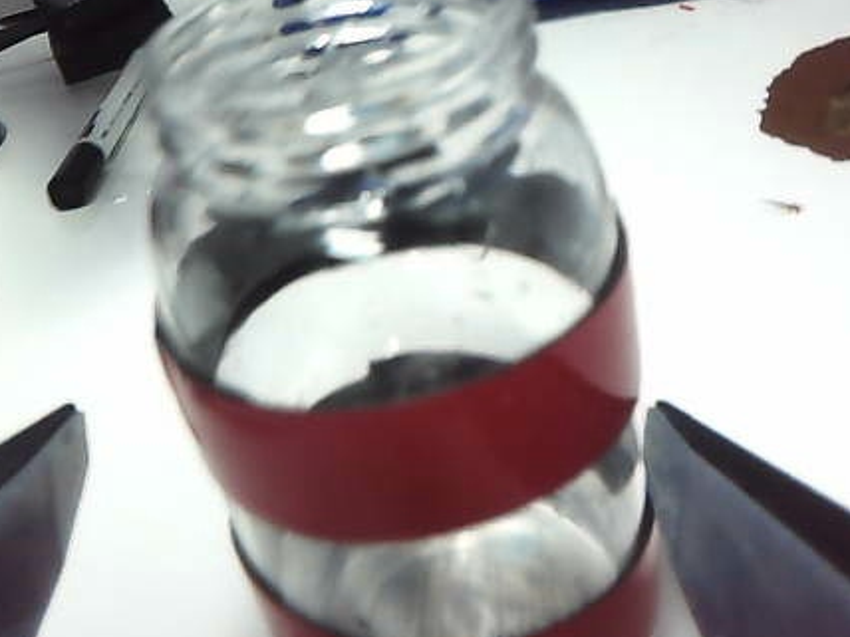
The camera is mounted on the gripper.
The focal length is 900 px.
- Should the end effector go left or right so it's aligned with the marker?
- For the marker, it's left.
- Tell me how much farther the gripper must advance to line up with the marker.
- Estimated 10 inches.
